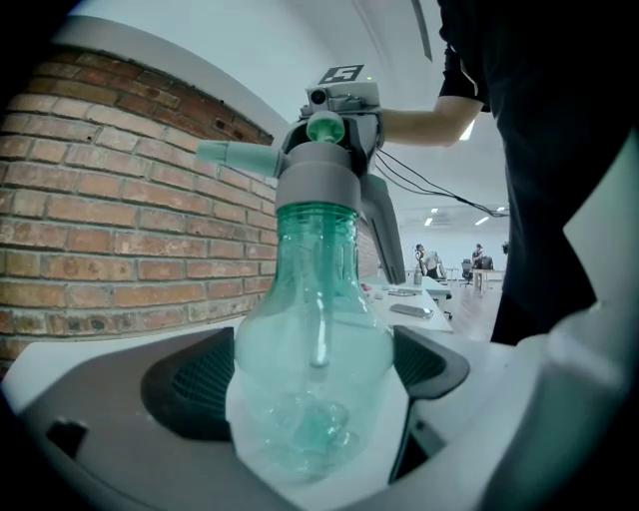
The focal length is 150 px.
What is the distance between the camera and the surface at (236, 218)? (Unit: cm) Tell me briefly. Around 43.3cm.
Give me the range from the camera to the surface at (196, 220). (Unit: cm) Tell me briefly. Roughly 32.8cm from the viewpoint.
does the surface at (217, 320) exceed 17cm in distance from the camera Yes
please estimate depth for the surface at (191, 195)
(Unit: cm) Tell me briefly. Roughly 30.9cm.
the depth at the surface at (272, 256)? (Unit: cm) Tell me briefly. 56.5cm or so.
